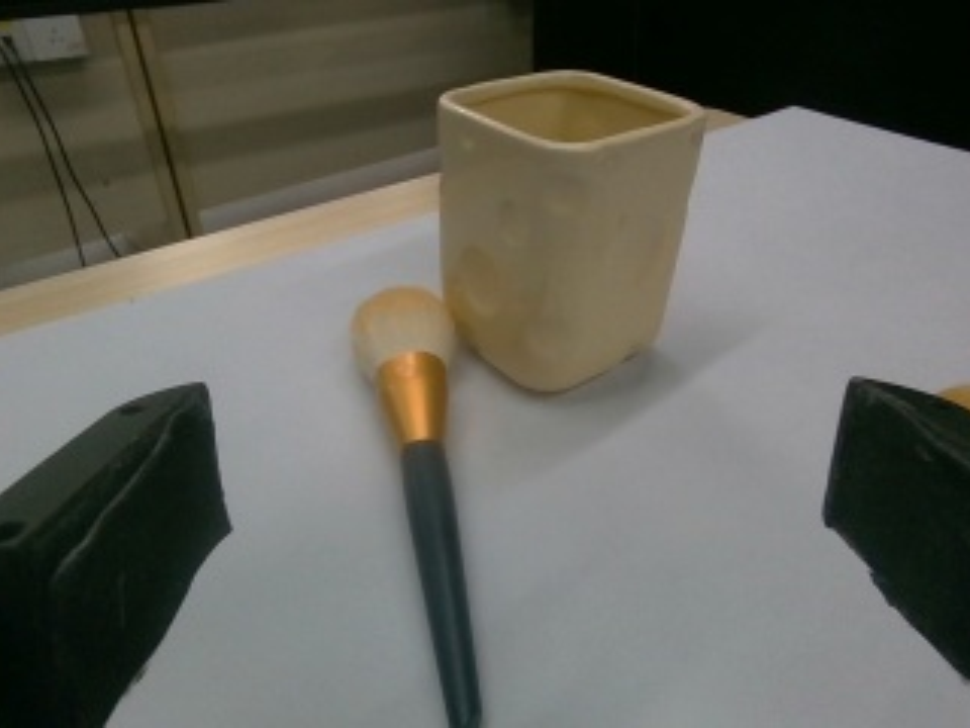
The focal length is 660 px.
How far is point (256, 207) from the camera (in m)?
1.51
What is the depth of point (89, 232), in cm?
129.7
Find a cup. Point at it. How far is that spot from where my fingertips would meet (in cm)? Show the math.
Where the fingertips would meet: pixel (518, 402), depth ≈ 11.2 cm
Cup: pixel (598, 144), depth ≈ 21.1 cm
Ahead = object depth − fingertip depth = 21.1 − 11.2 = 9.9 cm
Right of the fingertips ≈ 3.6 cm
Down from the fingertips ≈ -7.7 cm
Distance = √(ahead² + right² + down²) = √(9.9² + 3.6² + (-7.7)²) = 13.0 cm
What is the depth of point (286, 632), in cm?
19.3
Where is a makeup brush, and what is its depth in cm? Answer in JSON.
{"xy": [401, 326], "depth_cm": 27.2}
